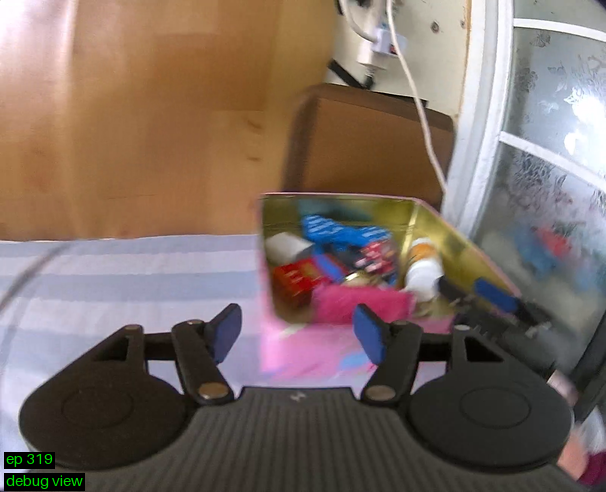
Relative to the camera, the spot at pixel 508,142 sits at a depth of 43.7cm.
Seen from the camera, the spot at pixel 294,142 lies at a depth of 43.5cm.
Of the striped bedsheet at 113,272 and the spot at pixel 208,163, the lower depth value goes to the striped bedsheet at 113,272.
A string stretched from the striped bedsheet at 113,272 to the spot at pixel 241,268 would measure 19.0cm.
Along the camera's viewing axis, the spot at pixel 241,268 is 38.8cm out.
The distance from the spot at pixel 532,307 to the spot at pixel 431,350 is 21.4cm.
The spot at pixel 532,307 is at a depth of 19.7cm.
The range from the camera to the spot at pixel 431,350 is 8.6cm.
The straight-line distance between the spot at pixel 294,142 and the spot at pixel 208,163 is 14.2cm.
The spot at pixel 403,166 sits 49.9cm from the camera.
